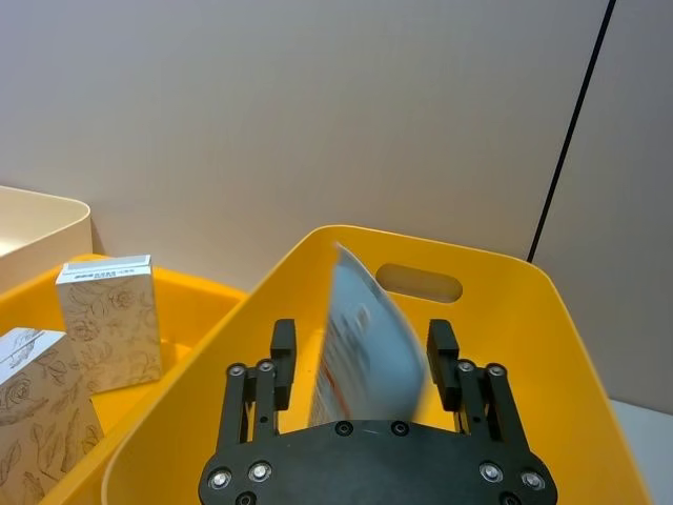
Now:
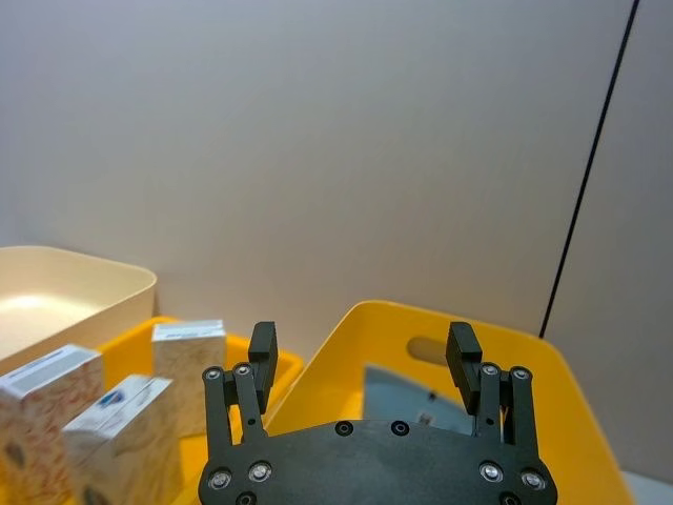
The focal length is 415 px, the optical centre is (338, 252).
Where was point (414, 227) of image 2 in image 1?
[382, 133]
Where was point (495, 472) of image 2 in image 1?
on the gripper
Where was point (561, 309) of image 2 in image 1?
[555, 227]
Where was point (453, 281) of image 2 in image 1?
[429, 198]
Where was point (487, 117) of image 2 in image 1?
out of view
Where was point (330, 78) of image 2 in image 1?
out of view
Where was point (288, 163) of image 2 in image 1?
[224, 58]
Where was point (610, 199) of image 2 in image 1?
[626, 84]
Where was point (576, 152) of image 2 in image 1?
[587, 20]
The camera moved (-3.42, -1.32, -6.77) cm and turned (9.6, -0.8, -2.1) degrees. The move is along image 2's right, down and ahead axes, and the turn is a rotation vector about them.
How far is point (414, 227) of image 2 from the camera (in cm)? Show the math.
In image 1: (382, 133)
Lens distortion: small
With the camera's turn undone = (382, 133) rotated by (-9.6, 0.8, 2.1) degrees = (389, 207)
Shift in x = 389 - 414 = -25 px
Pixels from centre = 389 - 338 = 51 px
Depth = (focal length * move right - pixels from centre * move ahead) / shift = (415 * (-3.42) - 51 * (-6.77)) / (-25) = (-1419.3 - (-345.27)) / (-25) = -1074.03 / (-25) = 43.0 cm
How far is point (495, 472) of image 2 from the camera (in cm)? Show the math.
In image 1: it moves with the camera, so can't triangulate
Estimated depth ≈ 10.8 cm
